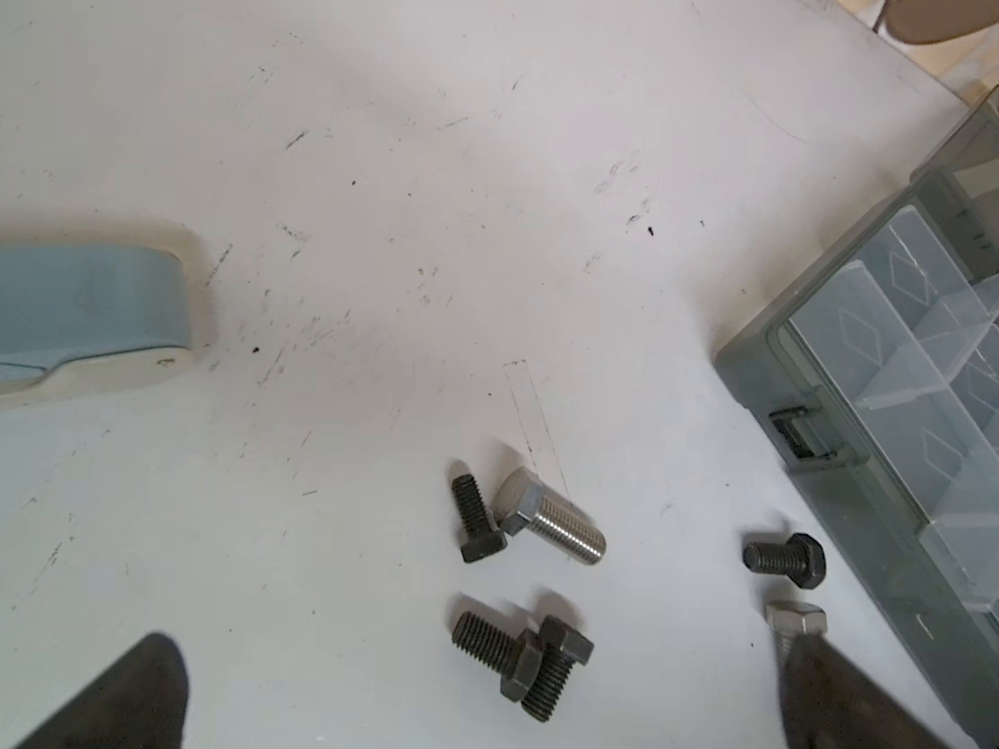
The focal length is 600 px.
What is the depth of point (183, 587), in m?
0.219
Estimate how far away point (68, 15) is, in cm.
26.4
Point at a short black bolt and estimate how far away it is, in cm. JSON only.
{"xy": [789, 558], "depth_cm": 29.1}
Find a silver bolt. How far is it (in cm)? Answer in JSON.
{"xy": [527, 505], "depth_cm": 24.9}
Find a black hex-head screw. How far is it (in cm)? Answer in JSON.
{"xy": [569, 651], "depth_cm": 23.9}
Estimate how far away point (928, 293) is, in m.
0.344
